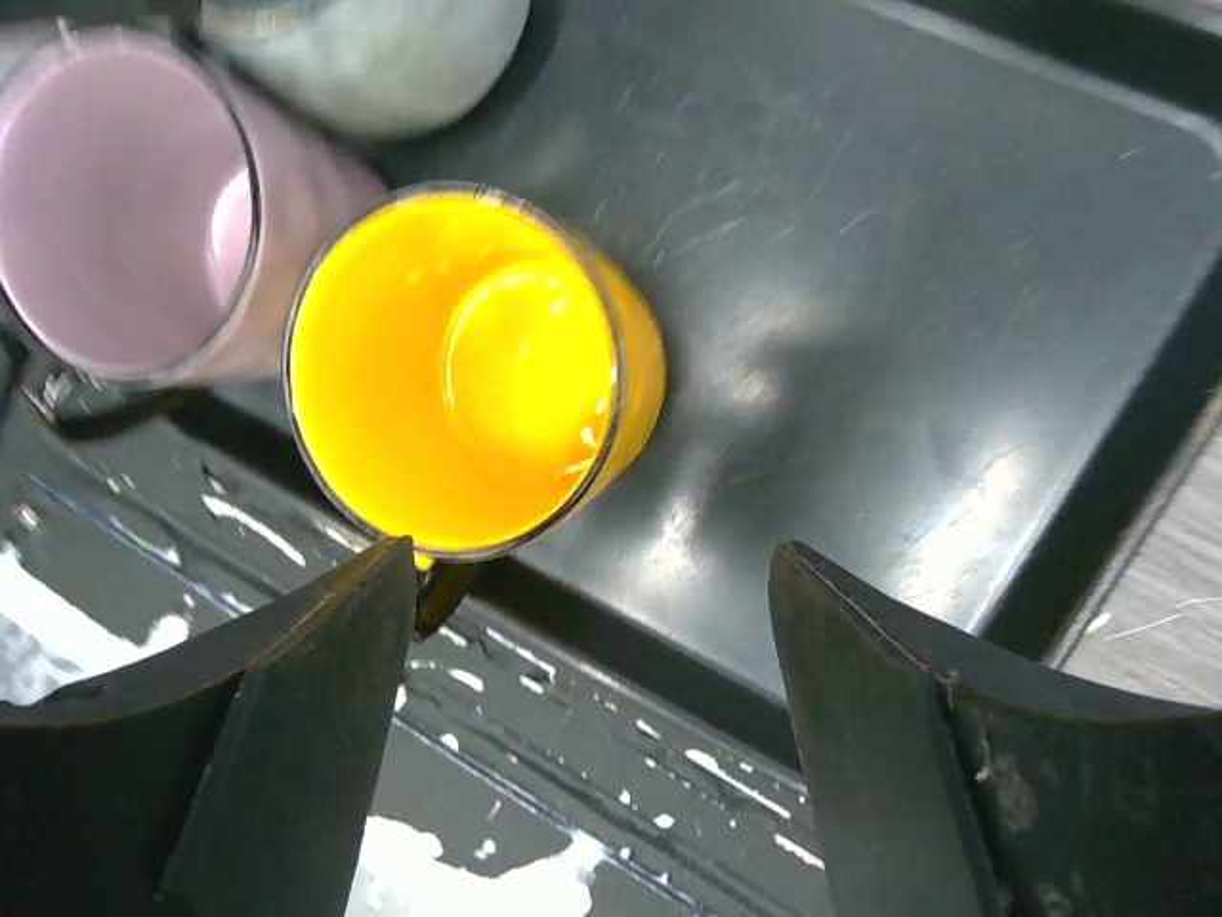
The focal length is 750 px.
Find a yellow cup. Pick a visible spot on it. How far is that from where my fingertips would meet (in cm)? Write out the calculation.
Where the fingertips would meet: pixel (589, 557), depth ≈ 14.9 cm
Yellow cup: pixel (478, 362), depth ≈ 25.7 cm
Forward = object depth − fingertip depth = 25.7 − 14.9 = 10.8 cm
Right of the fingertips ≈ -4.0 cm
Down from the fingertips ≈ -5.4 cm
Distance = √(forward² + right² + down²) = √(10.8² + (-4.0)² + (-5.4)²) = 12.7 cm
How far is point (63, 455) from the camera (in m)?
0.315
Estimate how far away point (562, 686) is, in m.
0.275
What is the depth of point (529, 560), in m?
0.269
